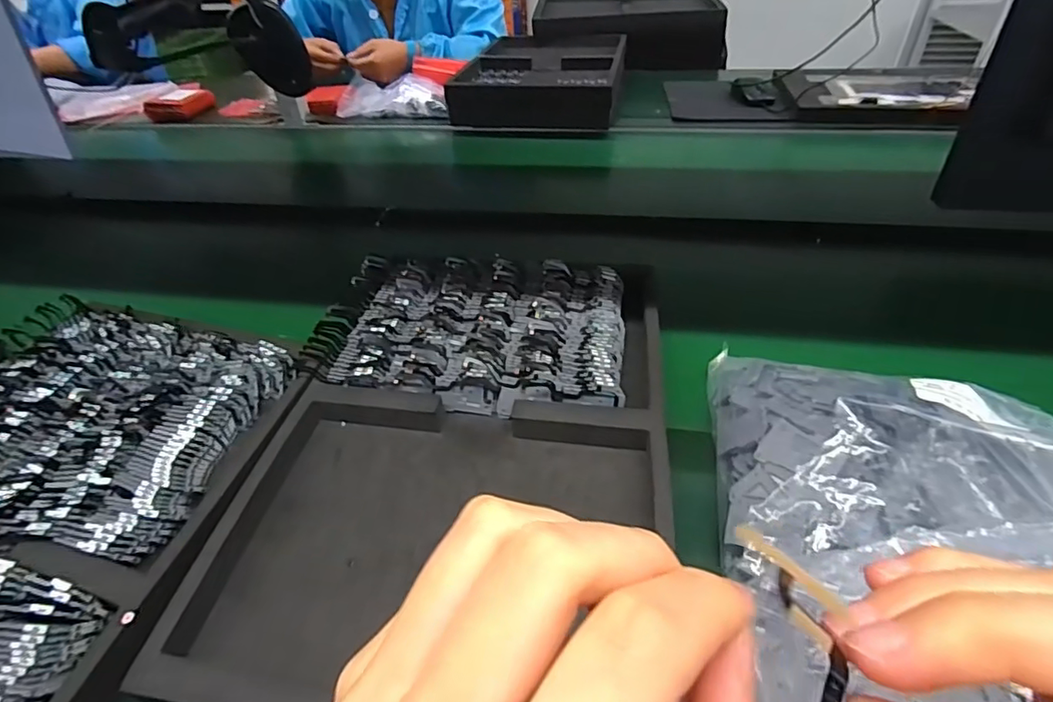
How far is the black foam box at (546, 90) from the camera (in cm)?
105.3
